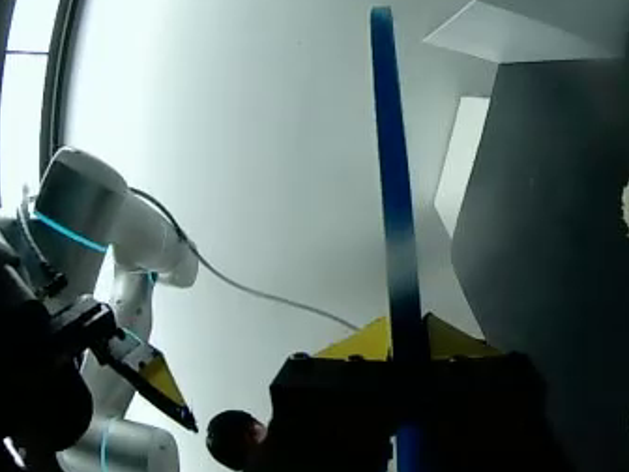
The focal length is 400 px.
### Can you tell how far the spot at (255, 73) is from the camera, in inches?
~56.7 in

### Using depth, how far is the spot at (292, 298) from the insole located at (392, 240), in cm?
~167.1 cm

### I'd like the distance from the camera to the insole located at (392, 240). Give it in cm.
~10.2 cm

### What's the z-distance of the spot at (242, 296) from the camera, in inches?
~69.6 in

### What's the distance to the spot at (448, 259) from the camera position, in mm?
~1579 mm

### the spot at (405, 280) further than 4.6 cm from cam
Yes

